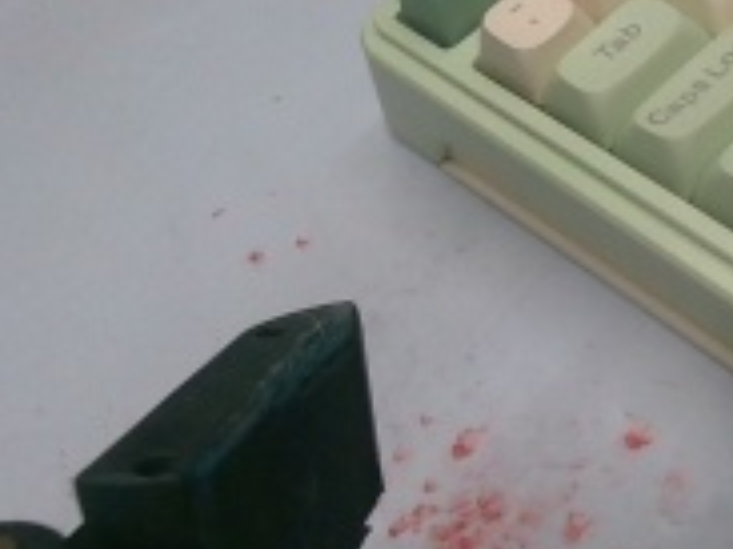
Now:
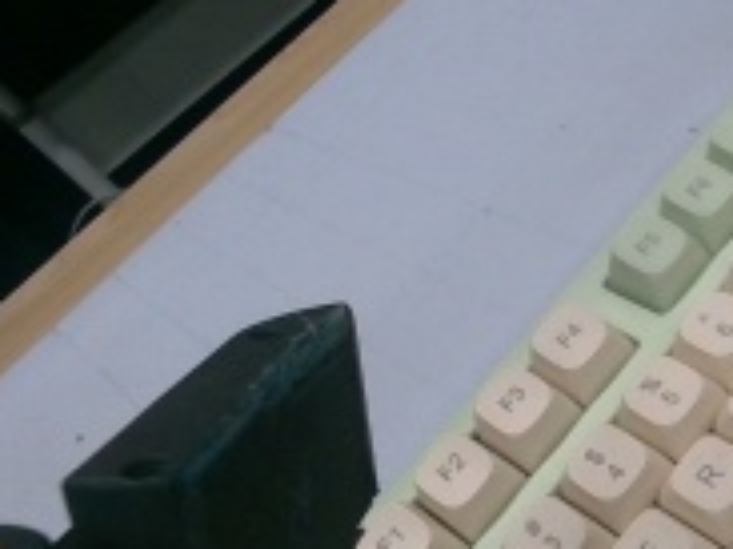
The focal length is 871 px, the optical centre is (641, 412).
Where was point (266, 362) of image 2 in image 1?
on the gripper
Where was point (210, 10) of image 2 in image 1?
out of view
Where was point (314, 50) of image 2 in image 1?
out of view
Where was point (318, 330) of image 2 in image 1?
on the gripper
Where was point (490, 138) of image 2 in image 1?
out of view
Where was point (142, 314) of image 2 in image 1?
out of view
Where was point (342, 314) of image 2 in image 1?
on the gripper
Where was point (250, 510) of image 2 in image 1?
on the gripper
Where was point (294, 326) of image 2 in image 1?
on the gripper
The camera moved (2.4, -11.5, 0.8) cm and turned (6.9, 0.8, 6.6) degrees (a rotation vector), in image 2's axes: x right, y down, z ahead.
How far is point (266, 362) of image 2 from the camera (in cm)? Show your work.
Match in image 1: it moves with the camera, so can't triangulate
Depth by eye ≈ 8.8 cm
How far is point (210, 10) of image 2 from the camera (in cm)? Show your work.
Match in image 1: out of view, so can't triangulate
Depth by eye ≈ 144.9 cm
